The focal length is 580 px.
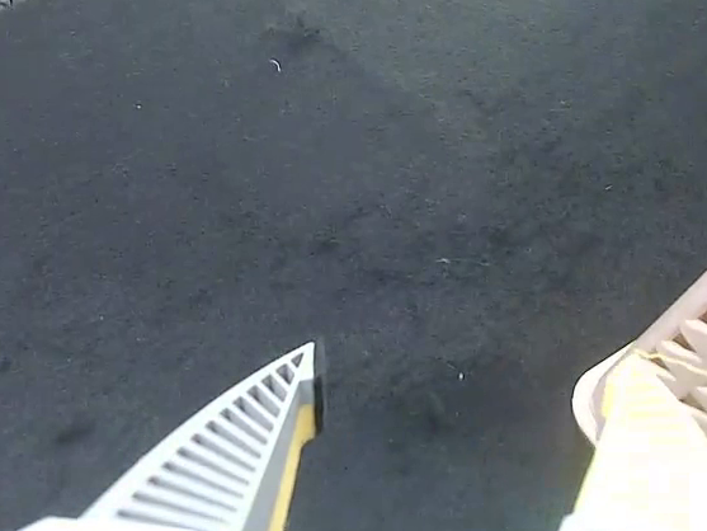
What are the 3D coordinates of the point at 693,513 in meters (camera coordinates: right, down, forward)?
(0.048, 0.035, 0.082)

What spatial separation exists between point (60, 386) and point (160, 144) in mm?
132

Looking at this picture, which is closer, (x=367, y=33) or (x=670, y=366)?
(x=670, y=366)

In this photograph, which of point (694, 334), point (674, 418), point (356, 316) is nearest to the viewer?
point (674, 418)

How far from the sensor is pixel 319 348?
253mm

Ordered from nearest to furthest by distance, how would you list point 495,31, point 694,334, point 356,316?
point 694,334
point 356,316
point 495,31

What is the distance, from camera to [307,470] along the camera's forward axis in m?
0.230

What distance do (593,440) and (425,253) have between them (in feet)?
0.352

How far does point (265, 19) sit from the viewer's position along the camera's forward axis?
35.5 centimetres

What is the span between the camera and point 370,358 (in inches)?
9.91

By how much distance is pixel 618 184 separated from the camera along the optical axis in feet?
1.001

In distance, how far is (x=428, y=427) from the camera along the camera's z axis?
0.239 meters

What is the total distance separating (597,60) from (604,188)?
0.097 meters

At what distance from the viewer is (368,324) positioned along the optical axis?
25.9 centimetres

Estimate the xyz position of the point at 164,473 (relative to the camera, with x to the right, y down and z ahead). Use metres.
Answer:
(-0.029, 0.032, 0.090)

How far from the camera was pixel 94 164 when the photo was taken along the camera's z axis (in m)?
0.295

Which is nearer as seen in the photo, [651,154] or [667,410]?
[667,410]

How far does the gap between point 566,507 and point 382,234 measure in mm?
140

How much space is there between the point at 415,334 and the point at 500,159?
0.375 ft

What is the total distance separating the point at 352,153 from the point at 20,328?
177 millimetres

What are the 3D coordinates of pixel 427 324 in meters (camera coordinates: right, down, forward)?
(0.033, 0.027, 0.261)

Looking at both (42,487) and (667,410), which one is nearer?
(667,410)

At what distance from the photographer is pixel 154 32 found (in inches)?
13.59
